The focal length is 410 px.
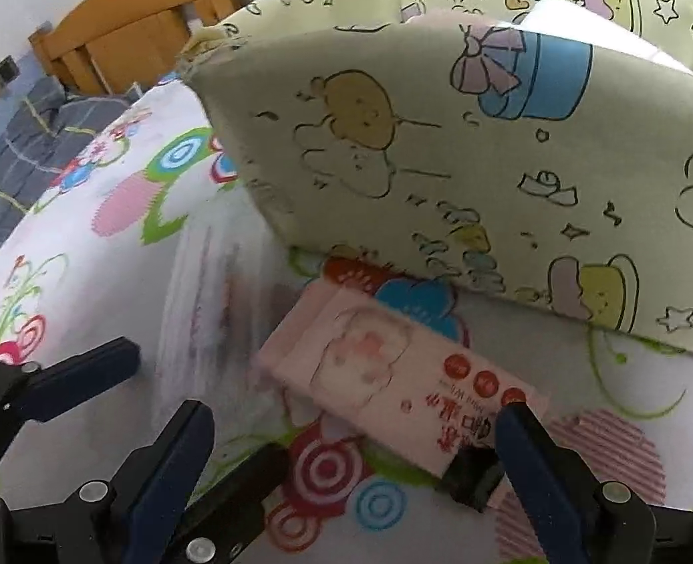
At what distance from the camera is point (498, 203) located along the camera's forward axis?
101mm

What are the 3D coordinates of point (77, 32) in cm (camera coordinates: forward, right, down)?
(76.2, -70.9, -66.3)

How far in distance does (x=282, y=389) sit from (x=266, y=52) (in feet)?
0.357

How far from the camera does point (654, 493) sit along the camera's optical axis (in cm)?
9.0

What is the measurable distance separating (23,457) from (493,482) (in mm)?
210

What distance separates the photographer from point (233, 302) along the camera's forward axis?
17.1 cm

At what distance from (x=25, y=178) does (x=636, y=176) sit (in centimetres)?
108.4

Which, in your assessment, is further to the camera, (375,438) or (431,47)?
(375,438)

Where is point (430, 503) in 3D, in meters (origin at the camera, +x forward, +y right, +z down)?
(0.109, 0.025, 0.066)

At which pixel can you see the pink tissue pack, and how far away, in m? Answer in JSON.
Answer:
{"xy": [397, 374], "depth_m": 0.126}

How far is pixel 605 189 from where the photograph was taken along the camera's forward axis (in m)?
0.080

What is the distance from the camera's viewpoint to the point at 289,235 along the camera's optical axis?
167mm

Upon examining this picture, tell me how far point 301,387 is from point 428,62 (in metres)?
0.102

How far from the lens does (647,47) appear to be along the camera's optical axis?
10.9 cm

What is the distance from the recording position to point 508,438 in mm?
96

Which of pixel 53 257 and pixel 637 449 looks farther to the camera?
pixel 53 257

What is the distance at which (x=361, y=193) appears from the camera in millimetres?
122
